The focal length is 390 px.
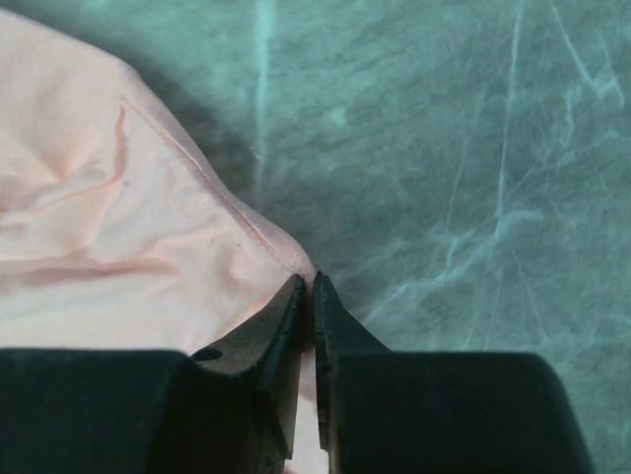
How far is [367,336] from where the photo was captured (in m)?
0.088

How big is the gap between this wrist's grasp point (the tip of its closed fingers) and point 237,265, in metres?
0.048

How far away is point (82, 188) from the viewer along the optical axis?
17.9 centimetres

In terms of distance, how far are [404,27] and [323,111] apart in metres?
0.051

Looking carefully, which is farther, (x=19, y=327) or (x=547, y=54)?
(x=19, y=327)

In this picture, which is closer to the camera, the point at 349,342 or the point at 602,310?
the point at 349,342

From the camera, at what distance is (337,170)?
187mm

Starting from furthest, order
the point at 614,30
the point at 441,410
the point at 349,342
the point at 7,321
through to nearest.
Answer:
the point at 7,321 > the point at 614,30 > the point at 349,342 > the point at 441,410

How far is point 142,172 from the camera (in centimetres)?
17.5

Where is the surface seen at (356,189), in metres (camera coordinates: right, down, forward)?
(0.016, -0.022, 0.189)

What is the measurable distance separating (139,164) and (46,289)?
83mm

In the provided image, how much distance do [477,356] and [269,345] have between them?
5.5cm

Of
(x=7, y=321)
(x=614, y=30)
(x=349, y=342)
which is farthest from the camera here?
(x=7, y=321)

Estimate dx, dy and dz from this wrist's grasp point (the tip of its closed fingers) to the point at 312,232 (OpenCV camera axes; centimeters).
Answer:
(0.0, -2.0, 4.6)

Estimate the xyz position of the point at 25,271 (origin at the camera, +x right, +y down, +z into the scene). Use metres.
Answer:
(-0.147, 0.018, 0.188)

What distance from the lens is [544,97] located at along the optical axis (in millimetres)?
176

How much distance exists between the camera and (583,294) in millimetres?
199

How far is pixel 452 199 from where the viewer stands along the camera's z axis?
0.189 metres

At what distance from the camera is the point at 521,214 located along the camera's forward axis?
0.189 metres

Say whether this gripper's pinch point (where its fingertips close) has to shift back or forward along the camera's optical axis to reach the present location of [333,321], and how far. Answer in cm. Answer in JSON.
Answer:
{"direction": "back", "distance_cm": 5.3}

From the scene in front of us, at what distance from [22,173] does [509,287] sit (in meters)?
0.245

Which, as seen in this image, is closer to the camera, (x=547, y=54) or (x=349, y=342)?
(x=349, y=342)

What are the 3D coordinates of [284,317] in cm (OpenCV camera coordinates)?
(-1.0, 2.1, 10.0)

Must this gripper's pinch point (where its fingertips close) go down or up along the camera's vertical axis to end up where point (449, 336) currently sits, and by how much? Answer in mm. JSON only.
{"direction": "down", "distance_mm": 36}

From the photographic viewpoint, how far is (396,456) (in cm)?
2.9

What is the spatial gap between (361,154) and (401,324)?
0.300ft

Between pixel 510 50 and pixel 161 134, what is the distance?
0.159 meters
